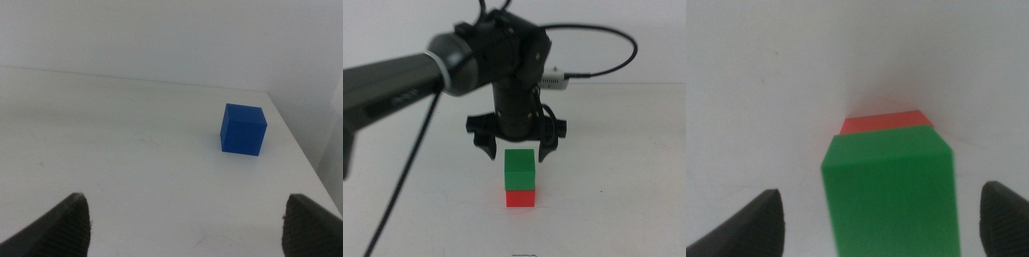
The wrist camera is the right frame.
(1) Q: fingertip offset to the green cube at column 891, row 192 in gripper frame, in meters?
Solution: right 0.003 meters, up 0.005 meters and forward 0.006 meters
